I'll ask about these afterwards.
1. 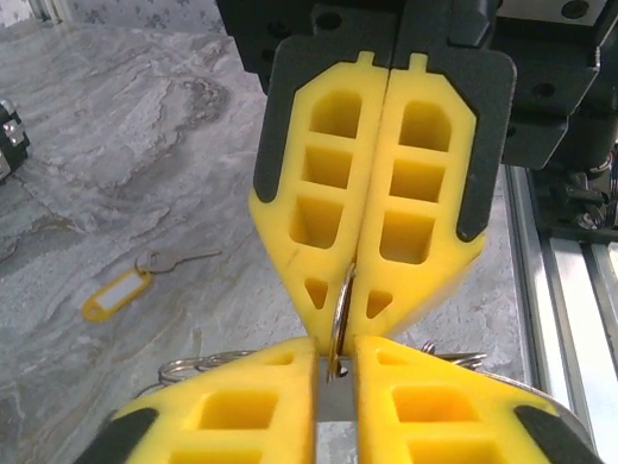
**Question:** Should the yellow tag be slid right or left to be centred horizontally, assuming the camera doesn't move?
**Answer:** right

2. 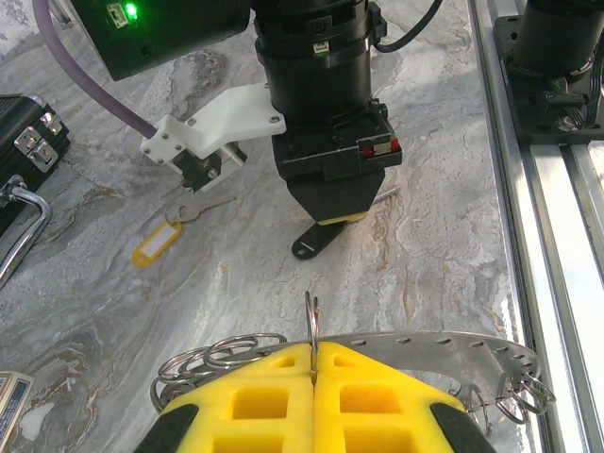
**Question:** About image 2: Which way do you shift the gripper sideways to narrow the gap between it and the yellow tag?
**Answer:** left

